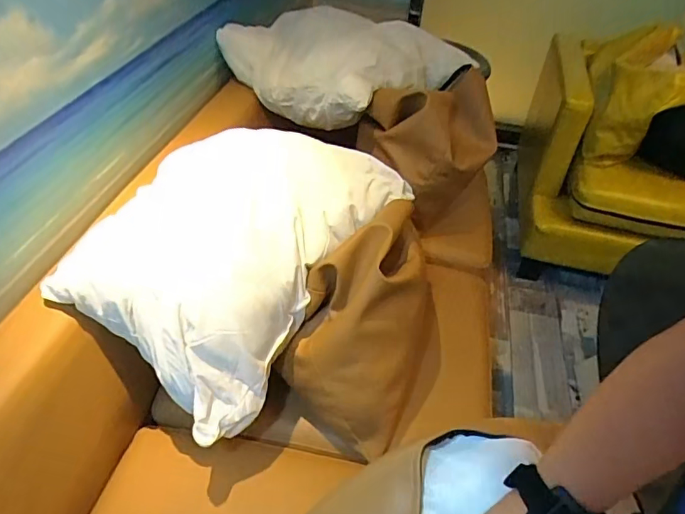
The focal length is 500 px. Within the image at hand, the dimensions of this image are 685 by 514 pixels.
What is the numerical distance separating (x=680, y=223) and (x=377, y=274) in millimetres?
1365

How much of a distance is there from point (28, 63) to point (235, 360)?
55.7 centimetres

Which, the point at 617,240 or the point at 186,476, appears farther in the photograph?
the point at 617,240

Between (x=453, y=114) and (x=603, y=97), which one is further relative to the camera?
(x=603, y=97)

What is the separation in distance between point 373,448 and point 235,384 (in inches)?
10.82

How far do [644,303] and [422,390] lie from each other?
3.448 feet

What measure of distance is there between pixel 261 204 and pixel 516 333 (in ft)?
3.81

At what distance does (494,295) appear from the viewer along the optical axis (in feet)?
6.30

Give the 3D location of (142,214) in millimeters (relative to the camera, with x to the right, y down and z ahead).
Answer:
(-373, -79, 928)

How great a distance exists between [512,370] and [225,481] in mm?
1109

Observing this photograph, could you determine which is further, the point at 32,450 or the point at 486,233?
the point at 486,233

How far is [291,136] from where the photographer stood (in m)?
0.98

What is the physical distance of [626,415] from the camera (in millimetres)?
339

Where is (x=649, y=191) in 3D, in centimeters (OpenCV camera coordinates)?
(100.9, -21.6, 163.7)

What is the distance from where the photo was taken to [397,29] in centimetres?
127.5

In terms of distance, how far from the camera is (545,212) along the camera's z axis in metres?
1.93

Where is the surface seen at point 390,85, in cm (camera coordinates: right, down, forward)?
(12.1, -43.5, 126.6)

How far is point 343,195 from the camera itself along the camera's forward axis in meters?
1.02

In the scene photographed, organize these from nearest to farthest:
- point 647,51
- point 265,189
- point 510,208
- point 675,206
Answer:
point 265,189, point 675,206, point 647,51, point 510,208

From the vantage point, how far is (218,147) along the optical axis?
3.141 ft

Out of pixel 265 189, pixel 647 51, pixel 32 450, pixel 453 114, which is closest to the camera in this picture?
pixel 32 450

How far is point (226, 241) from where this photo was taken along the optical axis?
1026 mm

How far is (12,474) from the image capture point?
2.528 ft
